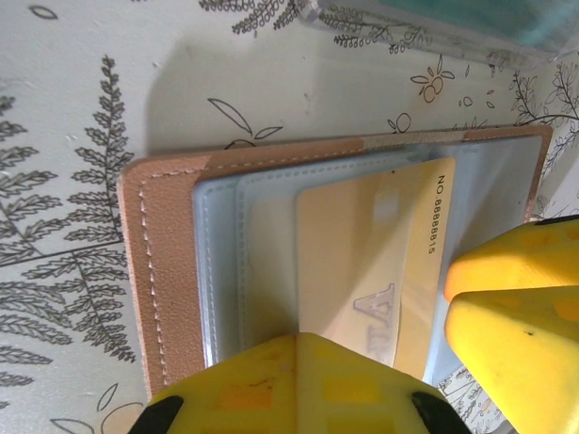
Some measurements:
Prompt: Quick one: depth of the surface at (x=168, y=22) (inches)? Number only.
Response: 2.6

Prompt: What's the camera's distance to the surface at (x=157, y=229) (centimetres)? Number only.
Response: 7.2

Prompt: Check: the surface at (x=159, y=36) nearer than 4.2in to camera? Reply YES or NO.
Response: YES.

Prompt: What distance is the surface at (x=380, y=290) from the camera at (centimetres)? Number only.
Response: 11.3

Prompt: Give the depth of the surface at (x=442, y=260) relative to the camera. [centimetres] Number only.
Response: 13.0

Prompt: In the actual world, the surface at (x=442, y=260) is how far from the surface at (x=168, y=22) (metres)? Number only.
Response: 0.111

